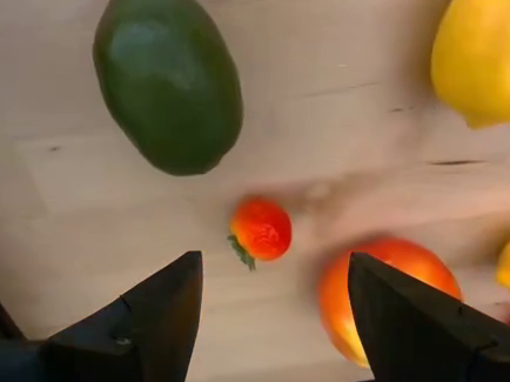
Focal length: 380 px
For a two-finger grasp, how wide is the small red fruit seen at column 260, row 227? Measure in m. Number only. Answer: 0.035
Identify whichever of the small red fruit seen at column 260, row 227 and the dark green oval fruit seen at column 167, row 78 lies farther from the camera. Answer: small red fruit
